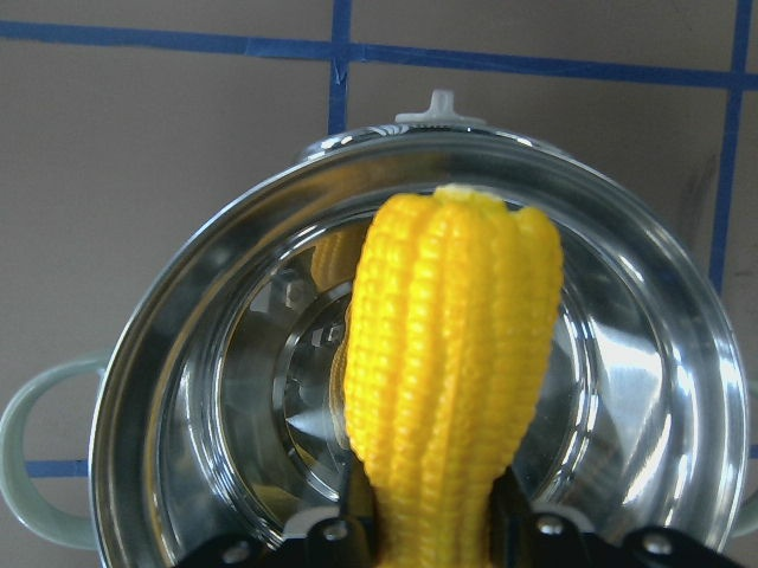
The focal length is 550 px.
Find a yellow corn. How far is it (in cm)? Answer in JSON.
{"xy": [450, 356], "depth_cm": 12.5}
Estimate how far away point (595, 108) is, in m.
0.322
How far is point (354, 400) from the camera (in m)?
0.137
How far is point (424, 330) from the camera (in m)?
0.125
